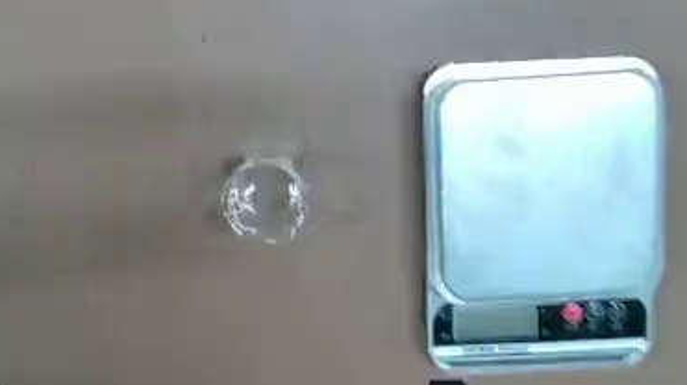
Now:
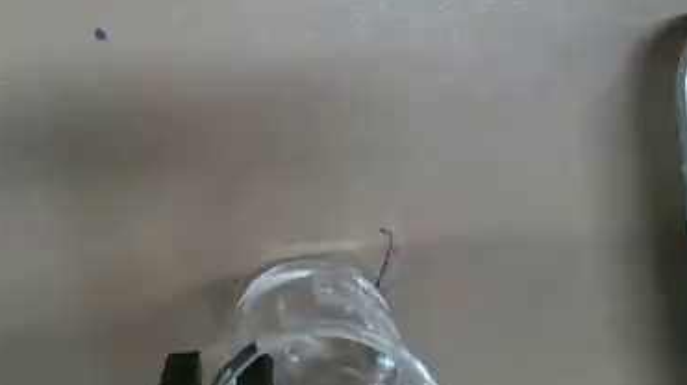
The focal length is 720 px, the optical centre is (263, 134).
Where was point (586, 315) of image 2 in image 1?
[384, 185]
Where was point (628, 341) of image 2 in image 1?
[401, 198]
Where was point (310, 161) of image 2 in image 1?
[279, 107]
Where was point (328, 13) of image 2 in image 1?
[294, 49]
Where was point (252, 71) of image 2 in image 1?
[261, 68]
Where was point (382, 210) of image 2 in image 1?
[306, 131]
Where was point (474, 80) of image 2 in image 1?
[349, 83]
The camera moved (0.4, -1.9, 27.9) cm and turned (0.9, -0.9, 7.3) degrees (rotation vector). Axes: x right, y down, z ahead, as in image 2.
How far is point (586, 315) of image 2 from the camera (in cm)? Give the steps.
Match in image 1: (384, 185)
Lens distortion: small
Corrected for the turn = (384, 185) rotated by (-0.9, 0.9, -7.3) degrees = (402, 180)
Parallax in x = 402 - 586 = -184 px
Pixels from centre = 402 - 263 = 139 px
Depth = (focal length * move right - pixels from centre * move ahead) / parallax = (720 * 0.4 - 139 * 27.9) / (-184) = (288 - 3878.1) / (-184) = -3590.1 / (-184) = 19.5 cm
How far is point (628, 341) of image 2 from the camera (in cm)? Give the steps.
Match in image 1: (401, 198)
Lens distortion: small
Corrected for the turn = (401, 198) rotated by (-0.9, 0.9, -7.3) degrees = (421, 191)
Parallax in x = 421 - 628 = -207 px
Pixels from centre = 421 - 263 = 158 px
Depth = (focal length * move right - pixels from centre * move ahead) / parallax = (720 * 0.4 - 158 * 27.9) / (-207) = (288 - 4408.2) / (-207) = -4120.2 / (-207) = 19.9 cm
